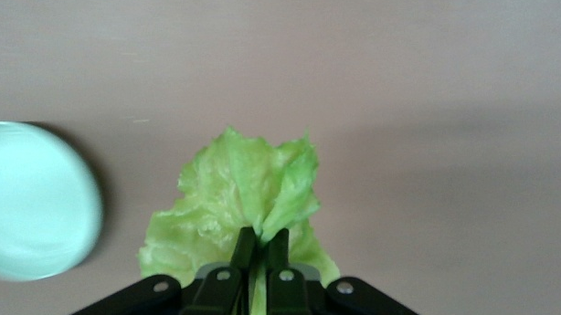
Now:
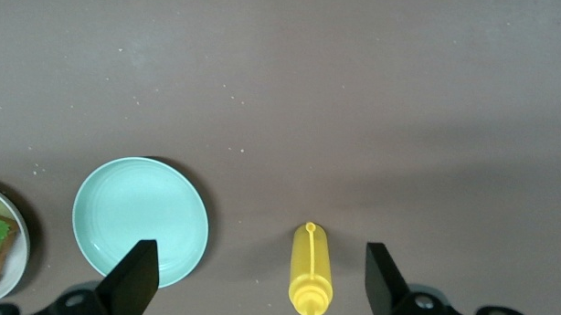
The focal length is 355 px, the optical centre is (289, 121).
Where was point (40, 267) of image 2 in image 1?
out of view
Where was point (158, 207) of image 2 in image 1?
[39, 183]
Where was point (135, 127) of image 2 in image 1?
[10, 84]
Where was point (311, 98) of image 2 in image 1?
[225, 59]
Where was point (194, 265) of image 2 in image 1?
[78, 254]
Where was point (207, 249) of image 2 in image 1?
[100, 236]
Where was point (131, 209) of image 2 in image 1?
[6, 184]
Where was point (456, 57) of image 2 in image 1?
[409, 19]
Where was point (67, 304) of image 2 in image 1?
on the gripper
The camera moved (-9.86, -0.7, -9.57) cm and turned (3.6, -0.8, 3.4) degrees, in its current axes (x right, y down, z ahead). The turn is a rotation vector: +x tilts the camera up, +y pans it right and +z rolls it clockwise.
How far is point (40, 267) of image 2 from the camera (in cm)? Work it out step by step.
In image 1: out of view, so can't triangulate
Depth ≈ 54.8 cm
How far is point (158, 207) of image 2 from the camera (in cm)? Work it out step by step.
In image 1: (39, 183)
Lens distortion: small
Without the rotation = (39, 183) rotated by (-3.6, 0.8, -3.4) degrees = (48, 220)
Shift in x = 48 - 158 = -110 px
Pixels from centre = 48 - 289 = -241 px
Depth = (focal length · move right - pixels from centre · move ahead) / shift = (355 · (-9.86) - (-241) · (-9.57)) / (-110) = (-3500.3 - 2306.37) / (-110) = -5806.67 / (-110) = 52.8 cm
